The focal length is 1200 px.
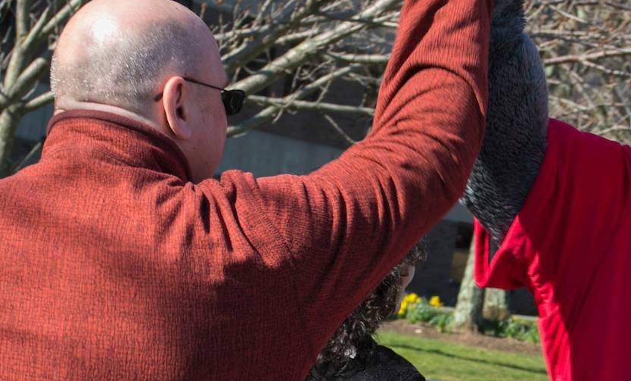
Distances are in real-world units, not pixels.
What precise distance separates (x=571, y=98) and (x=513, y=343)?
21.4 feet

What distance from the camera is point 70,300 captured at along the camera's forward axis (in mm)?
1620

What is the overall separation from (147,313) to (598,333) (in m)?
0.82

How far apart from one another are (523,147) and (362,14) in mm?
3895

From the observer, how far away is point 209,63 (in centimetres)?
192

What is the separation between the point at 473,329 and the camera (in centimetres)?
1752

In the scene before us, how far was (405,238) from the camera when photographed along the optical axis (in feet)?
5.81

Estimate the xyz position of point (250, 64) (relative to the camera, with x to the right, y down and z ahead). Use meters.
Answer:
(-0.54, -1.06, 10.46)

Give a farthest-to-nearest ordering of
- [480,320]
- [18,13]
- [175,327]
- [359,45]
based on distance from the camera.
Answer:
[480,320], [359,45], [18,13], [175,327]

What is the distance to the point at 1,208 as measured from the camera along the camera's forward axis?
1692 millimetres

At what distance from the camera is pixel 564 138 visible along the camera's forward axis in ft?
6.77

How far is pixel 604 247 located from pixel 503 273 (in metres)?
0.19

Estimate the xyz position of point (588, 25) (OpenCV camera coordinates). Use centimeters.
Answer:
(156, -95, 682)

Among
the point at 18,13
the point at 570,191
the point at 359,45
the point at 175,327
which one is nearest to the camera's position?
the point at 175,327

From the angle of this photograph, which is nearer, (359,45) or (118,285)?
(118,285)

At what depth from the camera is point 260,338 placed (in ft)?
5.43

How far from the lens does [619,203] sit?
81.5 inches

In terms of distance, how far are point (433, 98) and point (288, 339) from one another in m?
0.42

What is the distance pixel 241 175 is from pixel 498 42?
1.81ft

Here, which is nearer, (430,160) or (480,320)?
(430,160)

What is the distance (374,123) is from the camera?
1.89m

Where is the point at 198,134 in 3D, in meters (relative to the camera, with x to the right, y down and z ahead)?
(-0.17, -0.08, 1.89)

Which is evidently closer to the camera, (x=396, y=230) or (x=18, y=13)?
(x=396, y=230)
